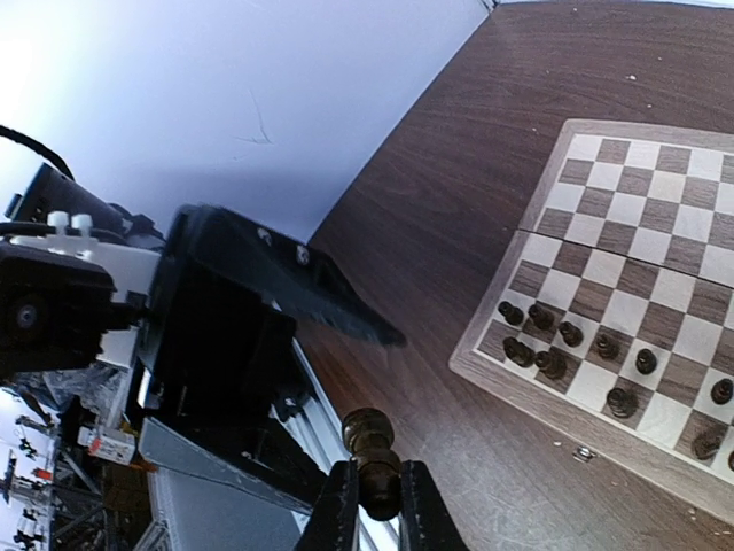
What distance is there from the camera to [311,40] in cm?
56.4

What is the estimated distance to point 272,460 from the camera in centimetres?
14.4

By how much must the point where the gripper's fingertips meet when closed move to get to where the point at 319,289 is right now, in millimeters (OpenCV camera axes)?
(-18, -49, 25)

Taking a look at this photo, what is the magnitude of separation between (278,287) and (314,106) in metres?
0.58

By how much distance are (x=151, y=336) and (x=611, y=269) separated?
306 millimetres

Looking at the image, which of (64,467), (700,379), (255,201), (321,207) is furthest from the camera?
(64,467)

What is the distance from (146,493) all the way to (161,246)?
301.8cm

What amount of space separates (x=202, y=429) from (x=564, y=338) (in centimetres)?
24.2

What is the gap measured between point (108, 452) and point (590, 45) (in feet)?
3.68

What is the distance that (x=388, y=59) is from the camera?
0.64m

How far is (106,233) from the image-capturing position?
0.551 feet

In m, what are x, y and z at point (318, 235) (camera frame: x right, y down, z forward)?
(-0.092, -0.060, 0.649)

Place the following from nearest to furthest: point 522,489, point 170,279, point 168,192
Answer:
point 170,279, point 522,489, point 168,192

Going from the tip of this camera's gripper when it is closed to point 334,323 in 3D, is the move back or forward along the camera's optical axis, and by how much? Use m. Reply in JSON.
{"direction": "forward", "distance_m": 0.019}

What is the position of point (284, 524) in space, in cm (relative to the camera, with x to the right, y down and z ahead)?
(-10.8, 31.0, 40.3)

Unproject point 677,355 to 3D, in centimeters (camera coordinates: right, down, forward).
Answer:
(20.8, 5.7, 20.5)

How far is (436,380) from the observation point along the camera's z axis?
0.37 meters

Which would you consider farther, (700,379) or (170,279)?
(700,379)

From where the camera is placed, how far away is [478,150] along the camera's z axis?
0.47 metres

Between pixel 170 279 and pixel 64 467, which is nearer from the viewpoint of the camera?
pixel 170 279

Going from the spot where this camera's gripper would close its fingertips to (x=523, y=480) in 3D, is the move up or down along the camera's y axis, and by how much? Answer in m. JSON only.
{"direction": "down", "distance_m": 0.112}

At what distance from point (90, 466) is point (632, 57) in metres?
4.01

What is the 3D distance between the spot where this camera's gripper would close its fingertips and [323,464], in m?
0.36

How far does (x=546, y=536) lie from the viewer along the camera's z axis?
0.23 meters

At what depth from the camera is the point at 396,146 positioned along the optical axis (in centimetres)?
60.9

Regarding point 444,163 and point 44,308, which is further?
point 444,163

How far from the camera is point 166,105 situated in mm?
511
